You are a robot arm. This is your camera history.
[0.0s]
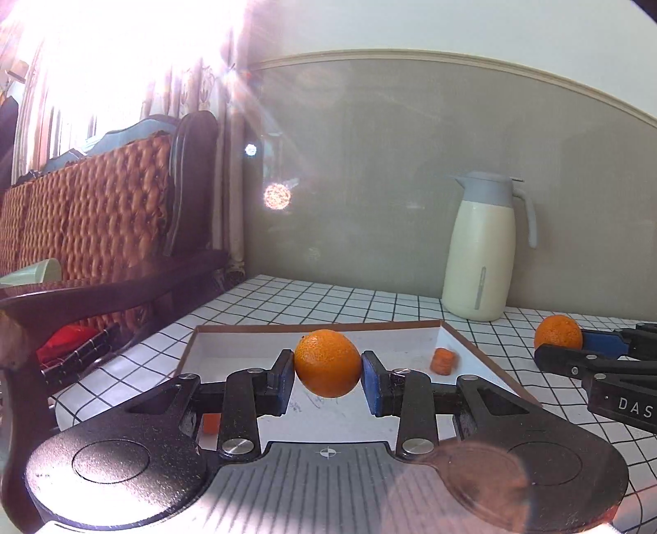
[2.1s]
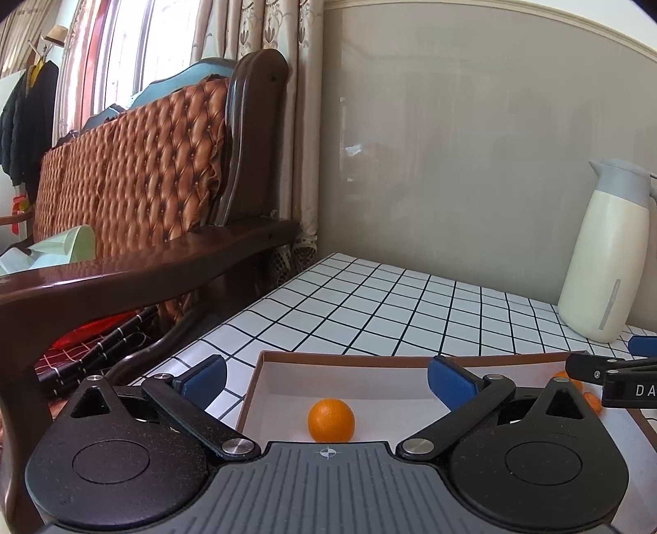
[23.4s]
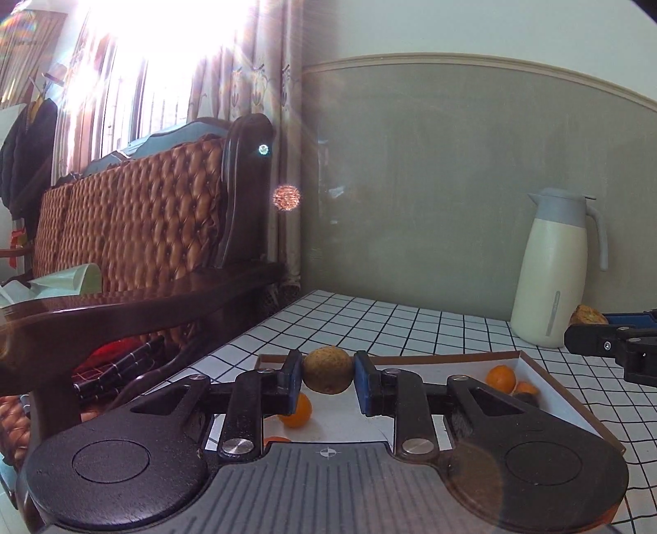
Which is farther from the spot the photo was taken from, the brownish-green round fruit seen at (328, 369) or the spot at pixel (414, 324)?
spot at pixel (414, 324)
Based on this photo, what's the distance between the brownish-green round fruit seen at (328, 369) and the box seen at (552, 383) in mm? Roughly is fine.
299
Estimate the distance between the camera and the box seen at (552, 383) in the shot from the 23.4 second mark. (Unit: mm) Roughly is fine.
271
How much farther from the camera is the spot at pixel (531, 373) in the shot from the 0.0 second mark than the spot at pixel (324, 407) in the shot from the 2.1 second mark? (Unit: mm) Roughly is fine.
164
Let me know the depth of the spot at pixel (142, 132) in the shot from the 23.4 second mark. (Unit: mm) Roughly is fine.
1088
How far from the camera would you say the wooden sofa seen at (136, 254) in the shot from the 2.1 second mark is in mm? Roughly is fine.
342
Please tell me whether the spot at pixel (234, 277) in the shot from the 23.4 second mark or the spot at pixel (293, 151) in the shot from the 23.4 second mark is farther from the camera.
spot at pixel (293, 151) in the shot from the 23.4 second mark
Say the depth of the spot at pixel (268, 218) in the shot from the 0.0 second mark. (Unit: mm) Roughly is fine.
739
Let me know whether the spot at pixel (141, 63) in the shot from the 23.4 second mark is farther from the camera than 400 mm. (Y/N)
Y
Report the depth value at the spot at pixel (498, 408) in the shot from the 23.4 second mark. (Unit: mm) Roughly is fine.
76
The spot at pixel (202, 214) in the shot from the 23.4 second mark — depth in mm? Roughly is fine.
584
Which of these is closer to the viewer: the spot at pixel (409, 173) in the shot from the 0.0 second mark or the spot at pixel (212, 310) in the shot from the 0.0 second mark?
spot at pixel (212, 310) in the shot from the 0.0 second mark
